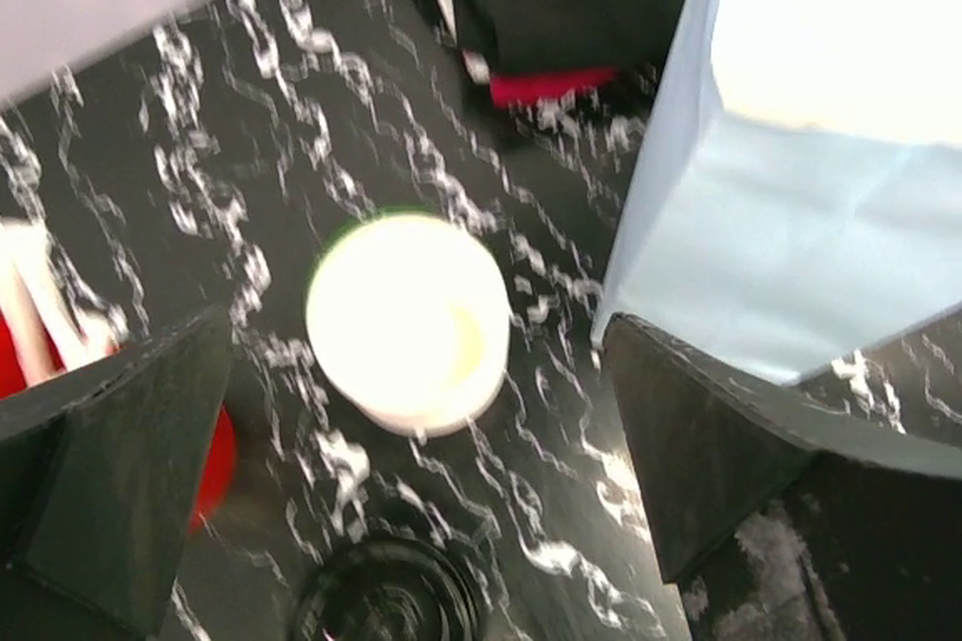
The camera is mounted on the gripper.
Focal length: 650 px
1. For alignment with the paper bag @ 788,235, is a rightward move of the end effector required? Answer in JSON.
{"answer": true}
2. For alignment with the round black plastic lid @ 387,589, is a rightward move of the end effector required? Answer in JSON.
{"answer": false}
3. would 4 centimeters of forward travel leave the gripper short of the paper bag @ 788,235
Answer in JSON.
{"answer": true}
